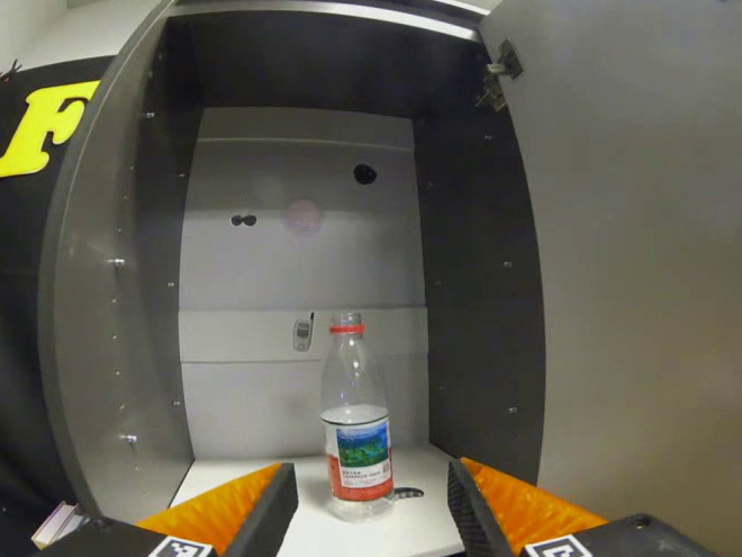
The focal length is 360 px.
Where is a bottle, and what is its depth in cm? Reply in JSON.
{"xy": [355, 421], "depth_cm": 28.9}
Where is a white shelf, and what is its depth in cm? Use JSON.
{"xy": [352, 538], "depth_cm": 25.2}
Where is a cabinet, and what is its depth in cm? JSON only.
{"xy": [127, 314], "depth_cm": 25.9}
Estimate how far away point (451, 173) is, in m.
0.423
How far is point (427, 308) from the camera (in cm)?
51.1
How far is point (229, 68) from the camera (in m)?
0.354
